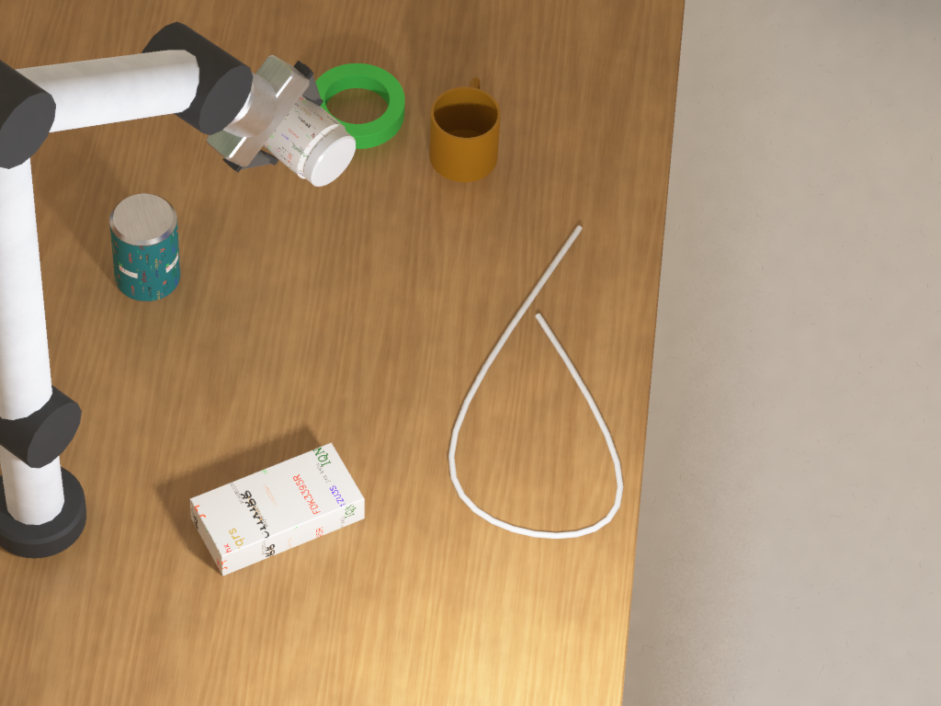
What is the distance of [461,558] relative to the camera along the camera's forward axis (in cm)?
347.5

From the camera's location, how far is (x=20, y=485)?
11.092 feet

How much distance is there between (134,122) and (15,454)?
24.83 inches

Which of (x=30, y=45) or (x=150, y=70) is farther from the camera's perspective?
(x=30, y=45)

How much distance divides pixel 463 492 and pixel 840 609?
1058 mm

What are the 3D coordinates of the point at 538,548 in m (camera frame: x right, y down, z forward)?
(0.073, 0.209, 3.486)

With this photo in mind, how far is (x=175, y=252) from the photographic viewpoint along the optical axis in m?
3.620

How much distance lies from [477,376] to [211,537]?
0.371m

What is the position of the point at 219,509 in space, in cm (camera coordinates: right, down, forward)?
(-26.6, 16.6, 345.4)

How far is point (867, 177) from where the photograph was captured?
4873mm

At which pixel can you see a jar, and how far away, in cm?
(311, 143), 343.6 cm

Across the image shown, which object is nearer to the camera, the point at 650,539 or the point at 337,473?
the point at 337,473

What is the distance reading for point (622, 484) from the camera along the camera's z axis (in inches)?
139.01

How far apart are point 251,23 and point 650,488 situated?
0.992m

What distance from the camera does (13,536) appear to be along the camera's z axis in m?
3.431

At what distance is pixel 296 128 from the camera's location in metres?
3.443

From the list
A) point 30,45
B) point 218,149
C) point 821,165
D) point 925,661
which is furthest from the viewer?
point 821,165

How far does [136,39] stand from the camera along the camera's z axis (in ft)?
12.767
